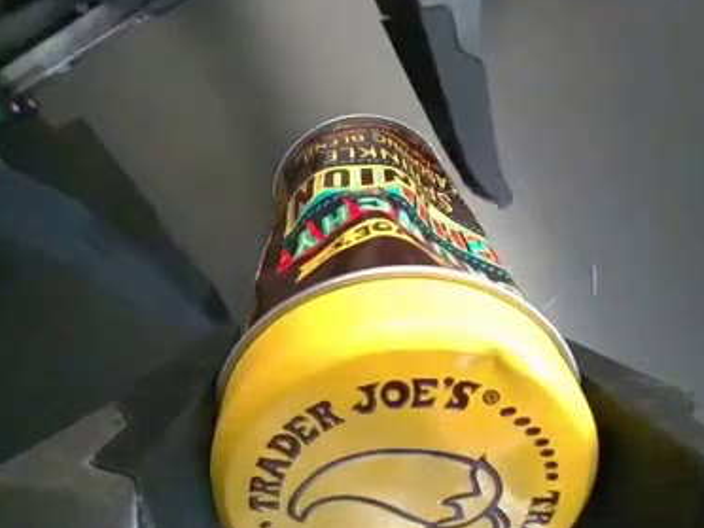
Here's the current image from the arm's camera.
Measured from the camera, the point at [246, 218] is 35.1 cm away.
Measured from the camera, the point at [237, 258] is 34.7 cm away.
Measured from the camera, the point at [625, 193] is 33.6 cm away.
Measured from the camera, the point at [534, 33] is 35.5 cm away.
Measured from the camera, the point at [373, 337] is 6.9 cm away.
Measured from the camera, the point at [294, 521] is 7.9 cm away.
